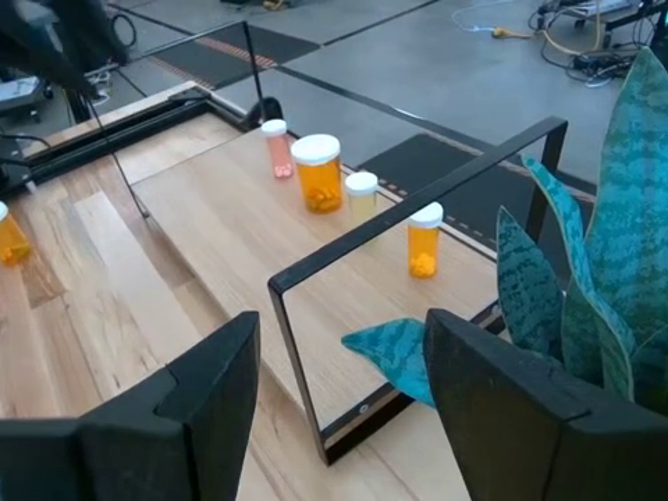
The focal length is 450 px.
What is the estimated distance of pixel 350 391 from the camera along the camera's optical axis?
30.2cm

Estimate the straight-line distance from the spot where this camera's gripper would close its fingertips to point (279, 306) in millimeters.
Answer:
98

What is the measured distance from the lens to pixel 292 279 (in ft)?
0.653

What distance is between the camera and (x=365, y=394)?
300 mm

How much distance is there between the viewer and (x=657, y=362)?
0.199m

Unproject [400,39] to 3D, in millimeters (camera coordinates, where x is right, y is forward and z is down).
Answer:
(506, 3522, -1626)

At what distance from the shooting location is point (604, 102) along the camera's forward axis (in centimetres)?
240.9

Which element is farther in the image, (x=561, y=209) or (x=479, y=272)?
(x=479, y=272)

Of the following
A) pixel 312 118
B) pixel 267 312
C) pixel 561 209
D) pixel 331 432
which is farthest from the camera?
pixel 312 118

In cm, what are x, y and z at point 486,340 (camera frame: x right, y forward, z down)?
(2.9, 8.9, 1.7)

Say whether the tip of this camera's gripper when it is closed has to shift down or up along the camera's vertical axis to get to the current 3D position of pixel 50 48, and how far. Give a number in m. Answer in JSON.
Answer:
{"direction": "up", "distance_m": 0.150}

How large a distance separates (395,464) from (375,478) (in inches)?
0.67

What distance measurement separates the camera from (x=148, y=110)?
787mm

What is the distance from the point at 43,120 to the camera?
114.57 inches

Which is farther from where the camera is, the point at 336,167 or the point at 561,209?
the point at 336,167

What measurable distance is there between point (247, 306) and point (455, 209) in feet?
0.678

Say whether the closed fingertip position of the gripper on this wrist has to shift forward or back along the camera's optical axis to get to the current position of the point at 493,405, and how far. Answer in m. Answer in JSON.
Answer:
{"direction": "back", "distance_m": 0.034}

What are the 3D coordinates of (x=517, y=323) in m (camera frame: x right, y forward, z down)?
(0.079, 0.202, 0.032)

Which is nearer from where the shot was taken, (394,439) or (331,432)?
(331,432)

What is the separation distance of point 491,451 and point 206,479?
0.152ft

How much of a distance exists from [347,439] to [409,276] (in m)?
0.136

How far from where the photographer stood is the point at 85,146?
71.8cm

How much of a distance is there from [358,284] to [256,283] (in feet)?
0.289

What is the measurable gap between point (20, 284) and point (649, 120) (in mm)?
580

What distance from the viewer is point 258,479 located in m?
0.308

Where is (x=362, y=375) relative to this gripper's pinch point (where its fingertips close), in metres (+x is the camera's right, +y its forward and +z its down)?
(0.016, 0.201, 0.066)

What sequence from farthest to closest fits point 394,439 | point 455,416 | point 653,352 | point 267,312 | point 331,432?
point 267,312, point 394,439, point 331,432, point 653,352, point 455,416
